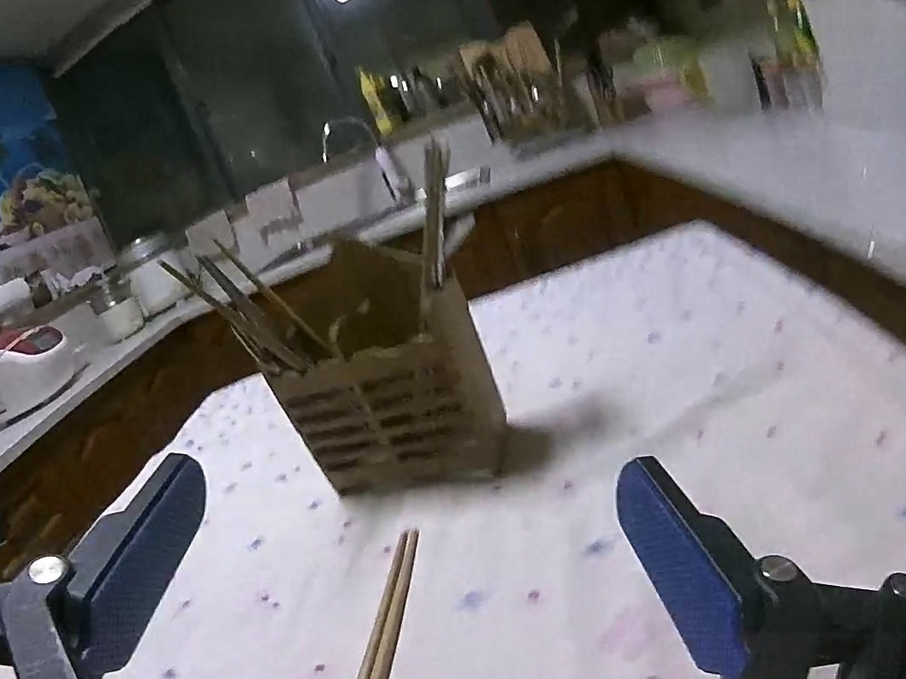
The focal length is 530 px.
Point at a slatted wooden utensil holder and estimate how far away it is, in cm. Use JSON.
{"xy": [407, 408], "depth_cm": 35.9}
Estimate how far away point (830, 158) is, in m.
0.484
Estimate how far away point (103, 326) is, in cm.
167.5
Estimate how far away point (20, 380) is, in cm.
109.4
